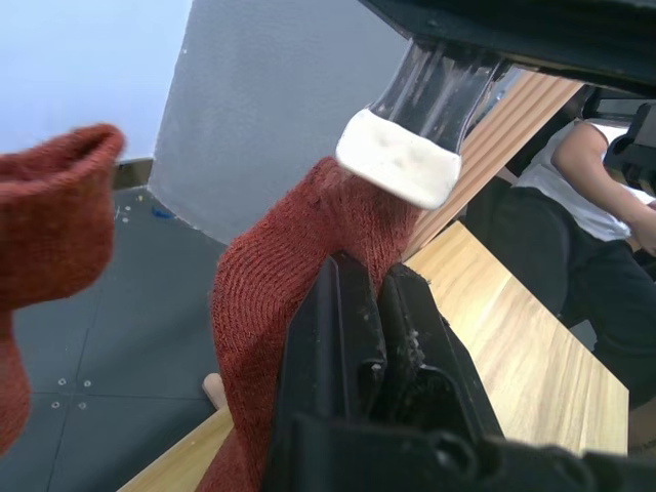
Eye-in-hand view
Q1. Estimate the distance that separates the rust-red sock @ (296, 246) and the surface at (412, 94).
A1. Just about 4.5 centimeters.

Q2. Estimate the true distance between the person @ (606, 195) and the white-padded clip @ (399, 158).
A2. Estimated: 103.1 centimeters.

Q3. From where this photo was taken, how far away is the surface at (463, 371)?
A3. The surface at (463, 371) sits about 6.5 centimeters away.

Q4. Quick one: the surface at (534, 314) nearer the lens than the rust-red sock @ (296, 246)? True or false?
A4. false

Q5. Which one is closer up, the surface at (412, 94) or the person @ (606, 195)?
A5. The surface at (412, 94) is the nearer one.

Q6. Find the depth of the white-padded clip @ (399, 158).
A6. Its depth is about 7.9 centimeters.

